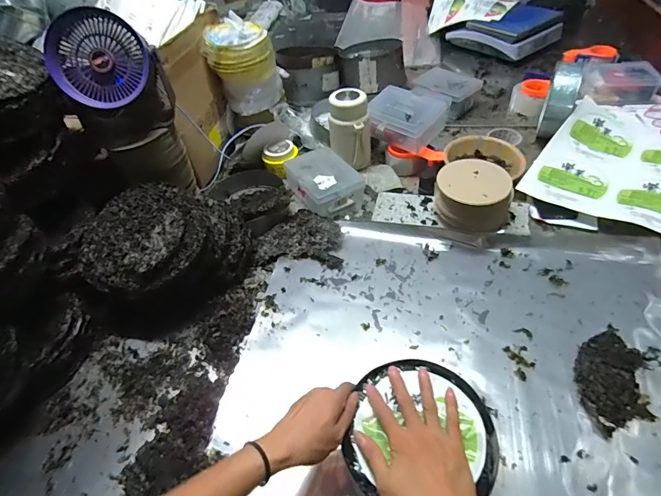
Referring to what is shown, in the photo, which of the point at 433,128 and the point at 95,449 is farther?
the point at 433,128

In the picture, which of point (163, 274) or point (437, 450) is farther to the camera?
point (163, 274)

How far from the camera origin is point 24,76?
66.4 cm

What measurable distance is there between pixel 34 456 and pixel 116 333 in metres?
0.22

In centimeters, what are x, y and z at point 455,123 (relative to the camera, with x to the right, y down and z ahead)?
(37.5, -37.2, 116.1)

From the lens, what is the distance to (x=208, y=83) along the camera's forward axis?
102.3 centimetres

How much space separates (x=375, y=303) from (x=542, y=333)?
11.41 inches

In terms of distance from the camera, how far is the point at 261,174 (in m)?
1.08

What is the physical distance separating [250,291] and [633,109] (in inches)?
46.03

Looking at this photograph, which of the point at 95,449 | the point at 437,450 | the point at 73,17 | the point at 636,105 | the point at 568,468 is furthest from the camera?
the point at 636,105

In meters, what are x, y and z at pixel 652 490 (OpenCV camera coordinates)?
(0.408, 0.307, 0.490)

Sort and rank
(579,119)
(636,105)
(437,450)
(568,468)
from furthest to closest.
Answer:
(636,105)
(579,119)
(568,468)
(437,450)

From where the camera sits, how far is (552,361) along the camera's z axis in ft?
2.03

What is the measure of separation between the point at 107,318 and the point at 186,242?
226 mm

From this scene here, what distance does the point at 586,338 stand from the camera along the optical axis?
638mm

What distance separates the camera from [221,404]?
63.3cm

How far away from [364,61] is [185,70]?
48.3 centimetres

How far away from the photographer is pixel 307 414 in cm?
45.7

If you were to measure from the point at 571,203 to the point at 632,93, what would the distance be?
0.56 meters

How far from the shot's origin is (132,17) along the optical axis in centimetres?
97.5

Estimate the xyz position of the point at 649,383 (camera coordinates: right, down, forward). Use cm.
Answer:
(47.6, 20.2, 57.5)

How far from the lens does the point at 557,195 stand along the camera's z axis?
0.85 metres

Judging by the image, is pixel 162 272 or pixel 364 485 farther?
pixel 162 272
